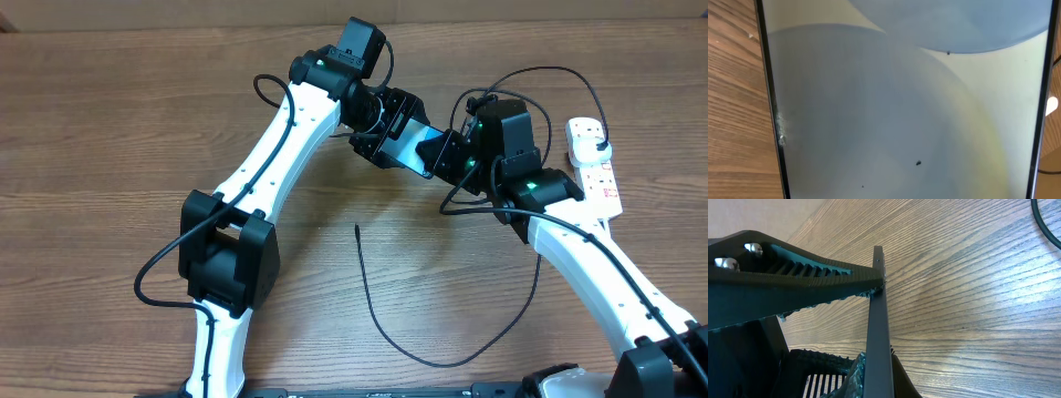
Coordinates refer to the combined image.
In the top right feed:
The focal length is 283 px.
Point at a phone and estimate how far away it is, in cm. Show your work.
Location: (905, 129)
Edge pixels: (776, 136), (1042, 136)
Apparent size = 1042 − 776 = 266 px
Real size ≈ 7.4 cm
Distance from the camera = focal length × real size / apparent size = 283 × 7.4 / 266 = 7.9 cm
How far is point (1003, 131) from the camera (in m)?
0.076
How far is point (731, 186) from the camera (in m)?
0.284
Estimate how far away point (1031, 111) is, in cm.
7.5
